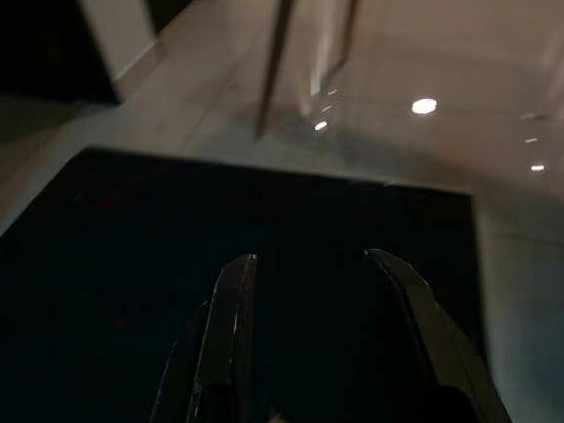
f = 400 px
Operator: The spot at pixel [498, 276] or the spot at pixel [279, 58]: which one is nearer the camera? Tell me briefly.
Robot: Should be the spot at pixel [498, 276].
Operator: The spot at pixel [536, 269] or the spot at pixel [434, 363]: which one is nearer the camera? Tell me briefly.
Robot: Should be the spot at pixel [434, 363].
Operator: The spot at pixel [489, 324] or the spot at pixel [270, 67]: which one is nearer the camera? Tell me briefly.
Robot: Should be the spot at pixel [489, 324].
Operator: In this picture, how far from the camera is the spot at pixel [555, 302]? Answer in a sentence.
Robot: Its depth is about 888 millimetres.
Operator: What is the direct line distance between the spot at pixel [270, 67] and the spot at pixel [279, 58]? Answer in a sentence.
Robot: They're about 34 millimetres apart.
